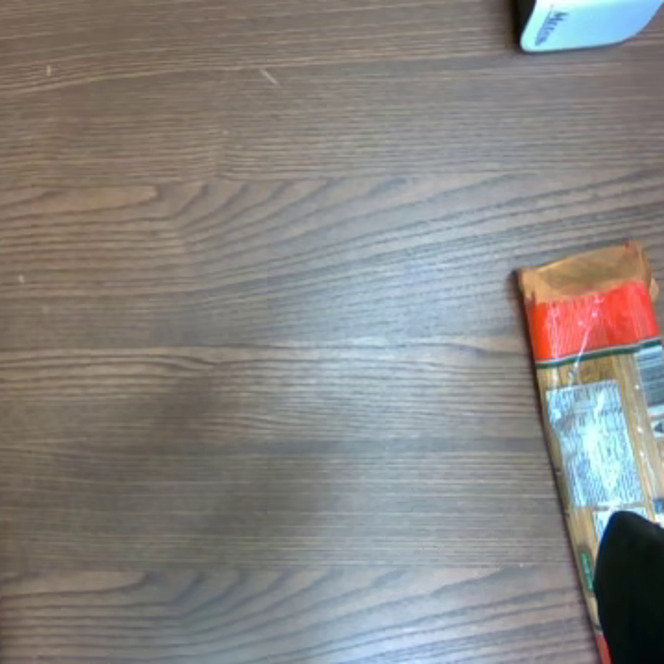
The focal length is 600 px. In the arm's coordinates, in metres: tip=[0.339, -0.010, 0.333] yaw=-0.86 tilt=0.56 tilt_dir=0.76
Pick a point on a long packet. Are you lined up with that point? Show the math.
Long packet: pixel (618, 445)
Spot straight below the gripper: (282, 427)
Gap right in the picture ≈ 0.228 m
Gap up in the picture ≈ -0.009 m
Picture right, in the arm's axes = (cos(yaw), sin(yaw)) = (cos(-0.86), sin(-0.86)) = (0.652, -0.758)
Picture up, in the arm's axes = (-sin(yaw), cos(yaw)) = (0.758, 0.652)
Move = gap right × picture right + gap up × picture up = 0.228 × (0.652, -0.758) + (-0.009) × (0.758, 0.652) = (0.142, -0.179) m
New position = tip + move = (0.339, -0.010) + (0.142, -0.179) = (0.481, -0.189) m
Distance to move = √(0.142² + (-0.179)²) = 0.228 m
Lined up (within 0.02 m)? 0.228 ≥ 0.02, so no
